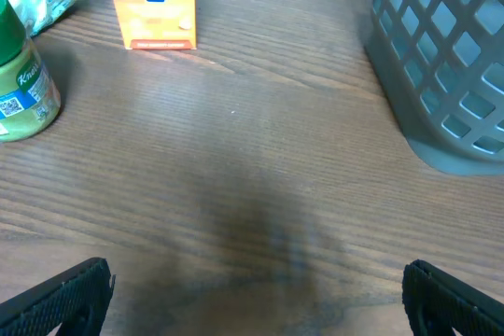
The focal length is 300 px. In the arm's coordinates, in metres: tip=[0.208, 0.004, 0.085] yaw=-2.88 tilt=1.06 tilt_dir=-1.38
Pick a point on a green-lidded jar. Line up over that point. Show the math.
Green-lidded jar: at (7, 101)
Spot straight below the gripper: (230, 320)
Error right in the image ≈ -0.152 m
Error up in the image ≈ 0.116 m
Image right, in the arm's axes = (cos(yaw), sin(yaw)) = (cos(-2.88), sin(-2.88)) = (-0.966, -0.259)
Image up, in the arm's axes = (-sin(yaw), cos(yaw)) = (0.259, -0.966)
Move = error right * image right + error up * image up = -0.152 * (-0.966, -0.259) + 0.116 * (0.259, -0.966) = (0.177, -0.073) m
Goal = tip + move = (0.208, 0.004) + (0.177, -0.073) = (0.385, -0.069) m
Distance to move = sqrt(0.177^2 + (-0.073)^2) = 0.191 m
Lined up before the move (within 0.02 m)? 0.191 >= 0.02, so no
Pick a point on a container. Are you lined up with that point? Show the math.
Container: at (493, 131)
Spot straight below the gripper: (230, 320)
Error right in the image ≈ 0.178 m
Error up in the image ≈ 0.119 m
Image right, in the arm's axes = (cos(yaw), sin(yaw)) = (cos(-2.88), sin(-2.88)) = (-0.966, -0.259)
Image up, in the arm's axes = (-sin(yaw), cos(yaw)) = (0.259, -0.966)
Move = error right * image right + error up * image up = 0.178 * (-0.966, -0.259) + 0.119 * (0.259, -0.966) = (-0.141, -0.161) m
Goal = tip + move = (0.208, 0.004) + (-0.141, -0.161) = (0.067, -0.157) m
Distance to move = sqrt((-0.141)^2 + (-0.161)^2) = 0.214 m
Lined up (within 0.02 m)? 0.214 >= 0.02, so no
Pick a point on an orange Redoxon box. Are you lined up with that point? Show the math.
Orange Redoxon box: at (157, 21)
Spot straight below the gripper: (230, 320)
Error right in the image ≈ -0.082 m
Error up in the image ≈ 0.234 m
Image right, in the arm's axes = (cos(yaw), sin(yaw)) = (cos(-2.88), sin(-2.88)) = (-0.966, -0.259)
Image up, in the arm's axes = (-sin(yaw), cos(yaw)) = (0.259, -0.966)
Move = error right * image right + error up * image up = -0.082 * (-0.966, -0.259) + 0.234 * (0.259, -0.966) = (0.140, -0.205) m
Goal = tip + move = (0.208, 0.004) + (0.140, -0.205) = (0.348, -0.201) m
Distance to move = sqrt(0.140^2 + (-0.205)^2) = 0.248 m
Lined up (within 0.02 m)? 0.248 >= 0.02, so no
